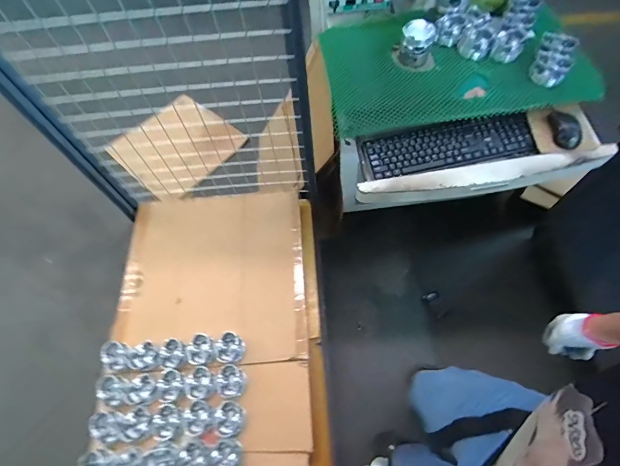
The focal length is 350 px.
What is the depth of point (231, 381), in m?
0.955
